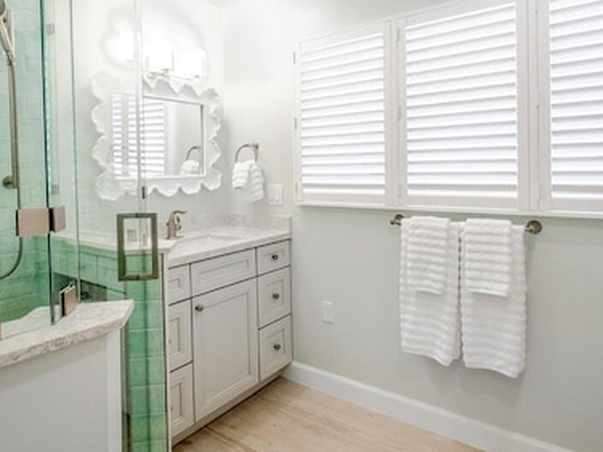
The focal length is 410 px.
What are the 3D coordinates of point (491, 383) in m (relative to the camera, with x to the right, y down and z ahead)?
(0.88, 0.71, 2.01)

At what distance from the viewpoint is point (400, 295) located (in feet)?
7.12

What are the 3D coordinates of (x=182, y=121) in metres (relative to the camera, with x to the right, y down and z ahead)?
(-0.76, -0.68, 2.53)

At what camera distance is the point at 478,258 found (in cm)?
187

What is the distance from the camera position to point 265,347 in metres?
2.47

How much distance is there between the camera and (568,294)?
1766mm

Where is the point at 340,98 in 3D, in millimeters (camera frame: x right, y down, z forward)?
(224, -742, 2259)

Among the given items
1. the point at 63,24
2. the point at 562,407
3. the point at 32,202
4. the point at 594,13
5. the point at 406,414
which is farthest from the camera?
the point at 406,414

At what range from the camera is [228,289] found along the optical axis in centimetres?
219

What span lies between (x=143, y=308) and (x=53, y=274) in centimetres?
50

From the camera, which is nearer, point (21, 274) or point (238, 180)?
point (21, 274)

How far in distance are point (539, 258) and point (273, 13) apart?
2035 mm

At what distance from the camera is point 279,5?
2423mm

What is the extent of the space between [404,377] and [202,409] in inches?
40.9

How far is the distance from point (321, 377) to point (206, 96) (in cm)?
191

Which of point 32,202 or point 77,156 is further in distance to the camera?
point 77,156

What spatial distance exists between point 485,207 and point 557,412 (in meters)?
0.91

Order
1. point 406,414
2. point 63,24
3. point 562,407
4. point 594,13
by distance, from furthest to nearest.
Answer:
point 406,414
point 562,407
point 594,13
point 63,24

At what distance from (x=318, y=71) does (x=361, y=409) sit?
1928 millimetres

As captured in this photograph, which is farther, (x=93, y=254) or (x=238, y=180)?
(x=238, y=180)

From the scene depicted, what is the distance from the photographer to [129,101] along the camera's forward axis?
1.66 meters

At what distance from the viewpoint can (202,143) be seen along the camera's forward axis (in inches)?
105

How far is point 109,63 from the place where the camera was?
5.05 feet
